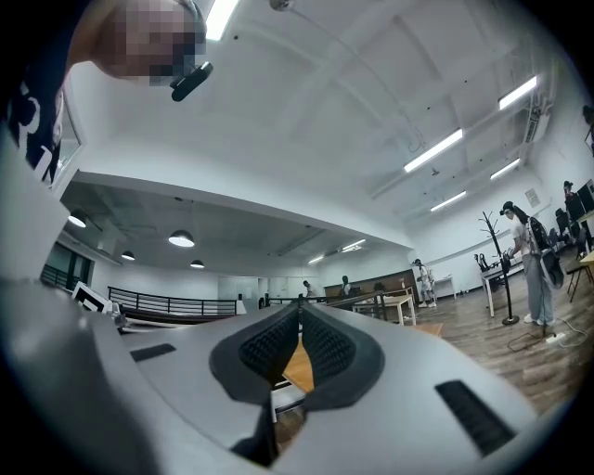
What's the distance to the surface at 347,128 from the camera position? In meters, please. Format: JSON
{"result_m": 2.152}
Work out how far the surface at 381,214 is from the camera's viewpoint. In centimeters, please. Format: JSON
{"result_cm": 373.5}
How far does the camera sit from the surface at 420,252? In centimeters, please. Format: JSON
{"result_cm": 440.7}
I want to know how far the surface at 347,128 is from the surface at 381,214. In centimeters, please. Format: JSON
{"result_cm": 257.7}
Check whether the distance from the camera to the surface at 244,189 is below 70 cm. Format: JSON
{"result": false}
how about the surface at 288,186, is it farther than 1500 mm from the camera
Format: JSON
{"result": true}
